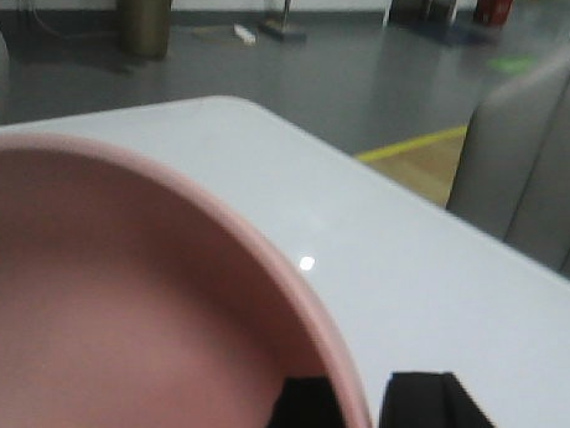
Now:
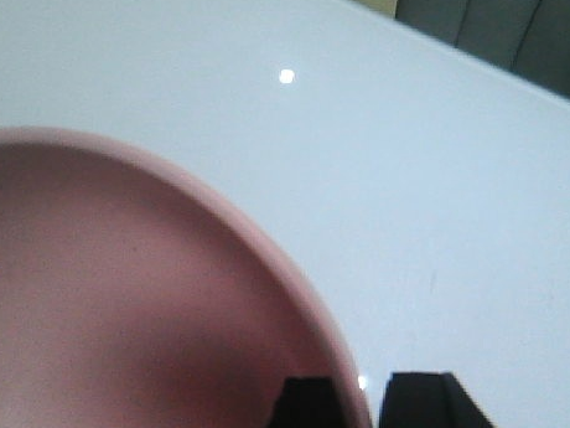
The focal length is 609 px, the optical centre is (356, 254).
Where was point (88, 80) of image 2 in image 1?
hidden
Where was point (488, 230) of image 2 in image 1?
out of view
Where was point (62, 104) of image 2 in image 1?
hidden
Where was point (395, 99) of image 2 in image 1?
[476, 299]
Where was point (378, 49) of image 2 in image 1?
[454, 246]
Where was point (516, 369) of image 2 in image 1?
out of view
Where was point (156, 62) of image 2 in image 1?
hidden
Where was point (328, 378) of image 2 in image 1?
on the gripper
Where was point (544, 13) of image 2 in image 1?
out of view
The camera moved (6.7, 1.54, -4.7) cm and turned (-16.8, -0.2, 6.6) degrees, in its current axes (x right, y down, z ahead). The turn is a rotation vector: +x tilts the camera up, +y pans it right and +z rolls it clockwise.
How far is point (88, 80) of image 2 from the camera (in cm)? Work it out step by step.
Match in image 1: hidden, so can't triangulate
Depth ≈ 54.2 cm
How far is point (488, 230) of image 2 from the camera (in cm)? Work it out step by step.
Match in image 1: out of view, so can't triangulate
Depth ≈ 48.5 cm
